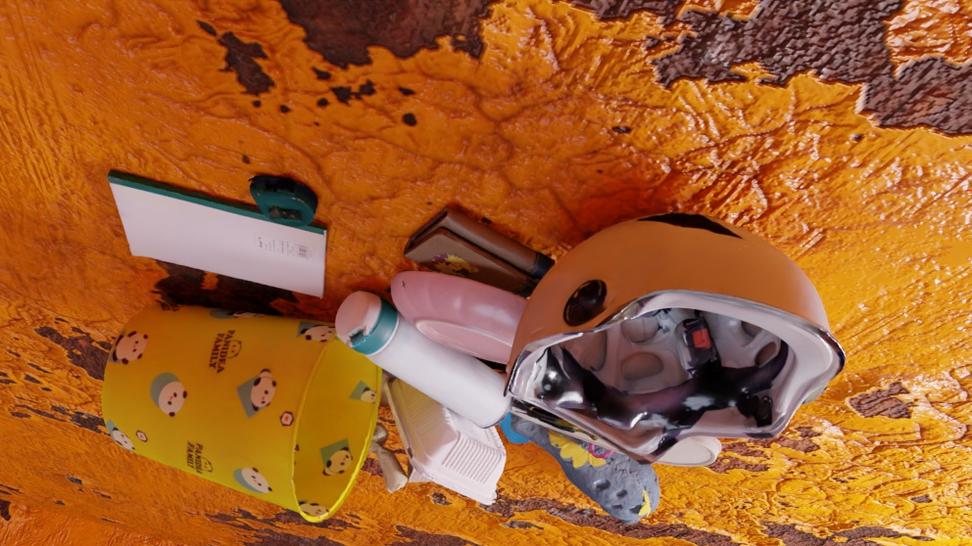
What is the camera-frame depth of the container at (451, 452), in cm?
121.6
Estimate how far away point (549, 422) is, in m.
1.011
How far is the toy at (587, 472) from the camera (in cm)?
121.7
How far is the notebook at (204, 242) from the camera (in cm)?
89.9
